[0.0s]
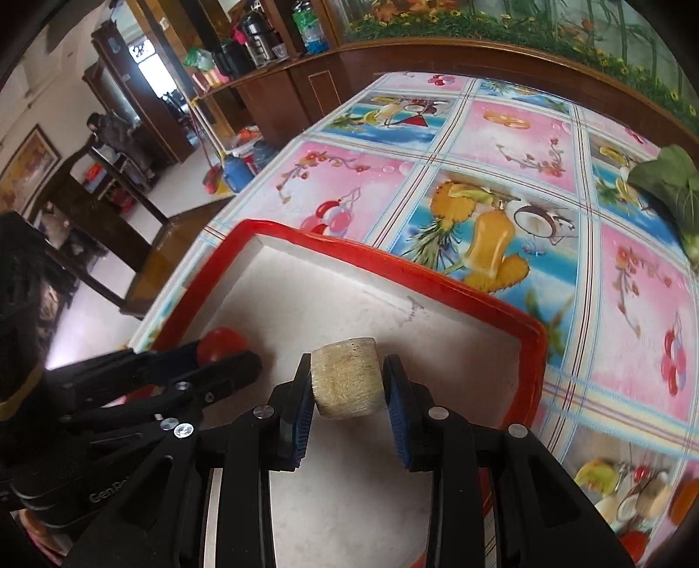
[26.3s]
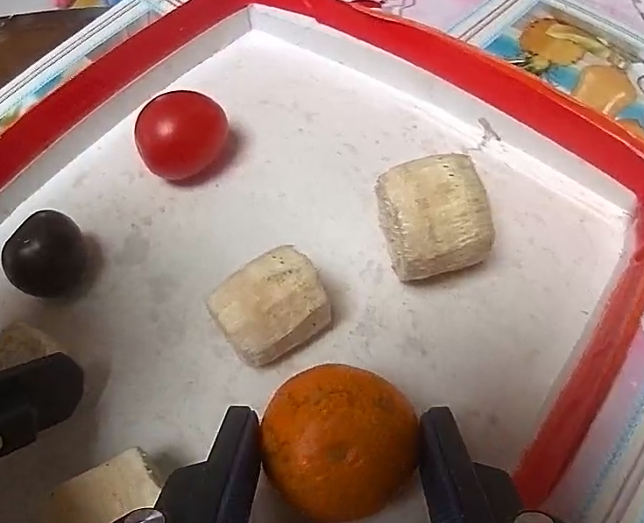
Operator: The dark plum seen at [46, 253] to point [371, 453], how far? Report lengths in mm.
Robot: 110
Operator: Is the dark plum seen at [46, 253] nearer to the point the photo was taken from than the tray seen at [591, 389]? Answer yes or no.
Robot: No
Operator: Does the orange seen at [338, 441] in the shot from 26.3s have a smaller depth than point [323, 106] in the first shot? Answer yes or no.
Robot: Yes
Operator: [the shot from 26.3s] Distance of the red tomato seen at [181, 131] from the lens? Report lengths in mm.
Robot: 165
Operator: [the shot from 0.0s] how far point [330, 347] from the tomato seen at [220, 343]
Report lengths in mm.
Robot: 67
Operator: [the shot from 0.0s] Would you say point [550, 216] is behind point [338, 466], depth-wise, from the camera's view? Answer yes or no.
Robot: Yes
